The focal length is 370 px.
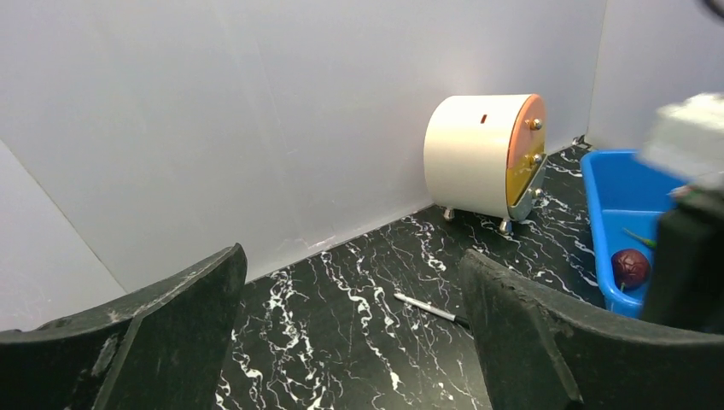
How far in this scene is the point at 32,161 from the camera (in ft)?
1.951

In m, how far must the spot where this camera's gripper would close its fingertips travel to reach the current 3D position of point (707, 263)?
0.167

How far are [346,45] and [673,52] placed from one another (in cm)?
65.8

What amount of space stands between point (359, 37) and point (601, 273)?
0.552 m

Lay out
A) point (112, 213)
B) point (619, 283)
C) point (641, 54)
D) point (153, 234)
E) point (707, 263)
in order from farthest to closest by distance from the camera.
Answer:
point (641, 54) > point (153, 234) > point (112, 213) > point (619, 283) > point (707, 263)

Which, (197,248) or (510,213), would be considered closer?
(510,213)

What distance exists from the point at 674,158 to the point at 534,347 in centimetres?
11.7

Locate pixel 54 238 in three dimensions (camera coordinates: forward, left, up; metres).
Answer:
(0.593, 0.490, -0.049)

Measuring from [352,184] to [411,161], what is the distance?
5.85 inches

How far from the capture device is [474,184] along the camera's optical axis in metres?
0.689

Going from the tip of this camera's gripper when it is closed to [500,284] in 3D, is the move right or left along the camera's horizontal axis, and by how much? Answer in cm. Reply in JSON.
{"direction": "right", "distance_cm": 4.3}

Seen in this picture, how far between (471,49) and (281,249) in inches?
23.46

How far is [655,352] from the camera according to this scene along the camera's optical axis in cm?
5.0

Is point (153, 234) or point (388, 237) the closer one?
point (153, 234)

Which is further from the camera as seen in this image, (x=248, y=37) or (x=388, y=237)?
(x=388, y=237)

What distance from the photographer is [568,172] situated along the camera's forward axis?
879 mm

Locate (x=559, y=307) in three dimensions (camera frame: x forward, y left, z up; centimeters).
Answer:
(8.4, -4.7, -2.3)

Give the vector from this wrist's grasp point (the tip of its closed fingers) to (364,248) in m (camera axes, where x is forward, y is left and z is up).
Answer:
(0.664, -0.021, -0.070)

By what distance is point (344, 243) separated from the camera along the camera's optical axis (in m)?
0.844

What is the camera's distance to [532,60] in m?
0.834

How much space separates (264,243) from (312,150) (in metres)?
0.230

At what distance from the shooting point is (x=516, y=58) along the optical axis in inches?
32.20

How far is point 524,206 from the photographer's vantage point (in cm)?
71.8

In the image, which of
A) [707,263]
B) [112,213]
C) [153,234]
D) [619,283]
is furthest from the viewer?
[153,234]

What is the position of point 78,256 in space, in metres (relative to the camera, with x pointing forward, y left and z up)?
(0.638, 0.483, -0.084)

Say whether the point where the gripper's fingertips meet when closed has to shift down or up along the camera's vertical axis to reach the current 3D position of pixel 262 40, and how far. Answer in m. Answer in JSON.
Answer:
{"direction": "up", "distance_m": 0.308}

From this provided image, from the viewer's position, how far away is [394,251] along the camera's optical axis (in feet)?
2.576
